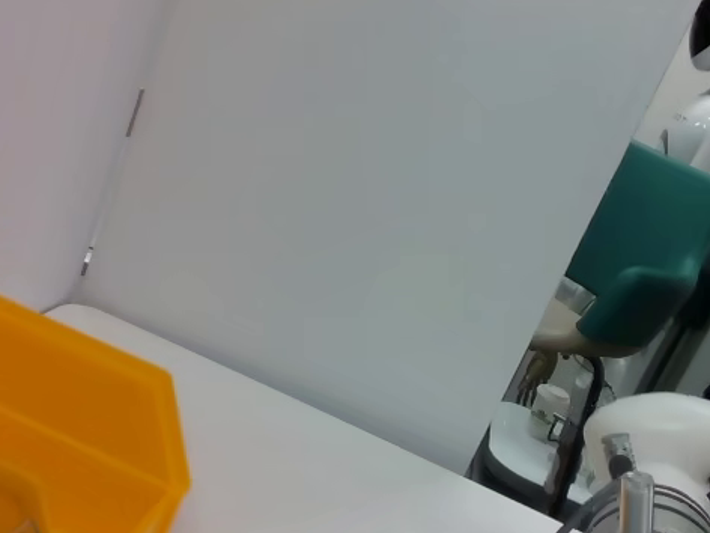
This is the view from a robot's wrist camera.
What's the z-distance of the spot at [671, 134] from the camera?
A) 120.9 cm
B) 195.0 cm
B)
The spot at [152, 73] — depth?
A) 285.0 cm
B) 151.3 cm
C) 80.4 cm
D) 42.7 cm
C)
How far from the camera would you say the spot at [430, 256] is?
A) 26.5 cm
B) 79.9 cm
C) 15.3 cm
D) 46.0 cm
B)
Tell me the distance from the camera to the spot at [164, 170].
A) 39.9 cm
B) 170.1 cm
C) 82.4 cm
D) 350.9 cm
C)
The spot at [321, 131] vs the spot at [698, 54], which is nearer the lens?
A) the spot at [698, 54]
B) the spot at [321, 131]
B)
camera to the spot at [2, 467] distance pls
A) 5.4 cm
B) 20.3 cm
C) 10.5 cm
D) 39.5 cm
D)
